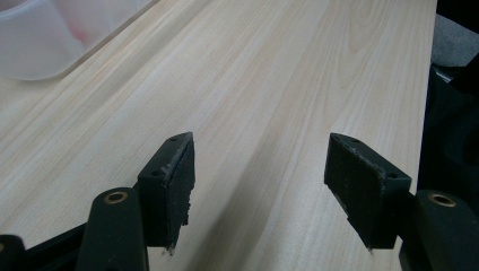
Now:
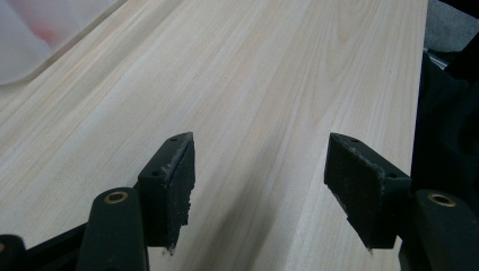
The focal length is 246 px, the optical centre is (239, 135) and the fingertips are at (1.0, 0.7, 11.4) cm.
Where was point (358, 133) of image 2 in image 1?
[368, 139]
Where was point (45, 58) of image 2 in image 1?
[79, 56]
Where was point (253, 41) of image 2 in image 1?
[270, 48]
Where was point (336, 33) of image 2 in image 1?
[347, 44]
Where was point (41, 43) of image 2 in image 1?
[76, 42]
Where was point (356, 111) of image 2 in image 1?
[366, 118]
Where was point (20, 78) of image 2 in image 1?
[56, 74]
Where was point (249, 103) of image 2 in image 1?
[265, 107]
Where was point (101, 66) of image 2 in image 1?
[127, 66]
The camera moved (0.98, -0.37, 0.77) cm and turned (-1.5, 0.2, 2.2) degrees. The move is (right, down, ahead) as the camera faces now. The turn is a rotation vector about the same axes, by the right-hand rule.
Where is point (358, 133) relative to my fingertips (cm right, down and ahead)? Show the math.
Match in image 1: (368, 139)
Lens distortion: small
Corrected for the turn = (368, 139) rotated by (1.5, -0.2, -2.2) degrees = (367, 128)
Parallax in x = 367 - 358 = 9 px, too small to triangulate
Depth ≈ 16.2 cm
Right of the camera = (x - centre x) · depth / focal length = (358 - 239) · 16.2 / 246 = 7.8 cm
Down from the camera = (y - centre y) · depth / focal length = (133 - 135) · 16.2 / 246 = -0.1 cm
Offset = (right, down, depth) - fingertips = (7.8, -0.1, 16.2) - (1.0, 0.7, 11.4) = (6.8, -0.8, 4.8) cm
If I closed now, would that point be between the fingertips? no
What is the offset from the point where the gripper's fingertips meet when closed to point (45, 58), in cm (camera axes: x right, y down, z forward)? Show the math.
Match in image 1: (79, 56)
Lens distortion: small
Corrected for the turn = (79, 56) rotated by (1.5, -0.2, -2.2) degrees = (73, 55)
Parallax in x = 73 - 45 = 28 px
Pixels from centre = 73 - 239 = -166 px
Depth = (focal length · move right - pixels from centre · move ahead) / parallax = (246 · 0.98 - (-166) · 0.77) / 28 = (241.08 - (-127.82)) / 28 = 368.9 / 28 = 13.2 cm
Right of the camera = (x - centre x) · depth / focal length = (45 - 239) · 13.2 / 246 = -10.4 cm
Down from the camera = (y - centre y) · depth / focal length = (58 - 135) · 13.2 / 246 = -4.1 cm
Offset = (right, down, depth) - fingertips = (-10.4, -4.1, 13.2) - (1.0, 0.7, 11.4) = (-11.4, -4.8, 1.8) cm
If I closed now, would that point be between the fingertips? no
